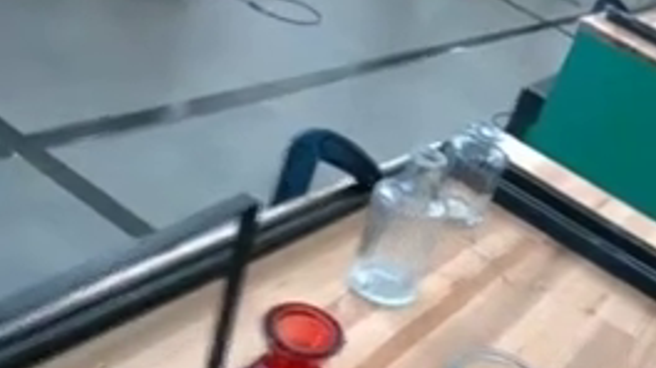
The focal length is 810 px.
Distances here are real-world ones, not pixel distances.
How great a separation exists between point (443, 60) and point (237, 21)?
0.979m

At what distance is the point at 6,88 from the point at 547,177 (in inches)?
80.12

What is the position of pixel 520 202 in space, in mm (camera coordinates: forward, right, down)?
(868, 211, 19)

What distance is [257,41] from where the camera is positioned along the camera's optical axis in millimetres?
3465

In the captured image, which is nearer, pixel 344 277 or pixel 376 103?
pixel 344 277

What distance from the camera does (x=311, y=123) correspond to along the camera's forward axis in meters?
2.967

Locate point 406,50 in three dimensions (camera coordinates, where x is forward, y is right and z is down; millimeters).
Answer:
(3874, 381, -616)

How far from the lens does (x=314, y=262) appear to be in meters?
0.690

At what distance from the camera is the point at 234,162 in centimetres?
258.1

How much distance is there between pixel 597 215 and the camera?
0.875 metres

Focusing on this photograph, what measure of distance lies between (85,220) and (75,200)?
89 mm

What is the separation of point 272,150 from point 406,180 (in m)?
2.096

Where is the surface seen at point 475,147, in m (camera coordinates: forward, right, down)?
(0.782, 0.144, -0.035)

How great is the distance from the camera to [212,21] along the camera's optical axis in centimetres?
350.7

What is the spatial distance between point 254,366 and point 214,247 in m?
0.282

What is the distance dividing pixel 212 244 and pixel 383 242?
0.432 ft

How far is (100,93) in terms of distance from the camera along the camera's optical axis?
2727 millimetres

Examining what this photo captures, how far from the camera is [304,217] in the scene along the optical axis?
727mm

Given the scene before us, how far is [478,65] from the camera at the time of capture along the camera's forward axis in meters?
4.026
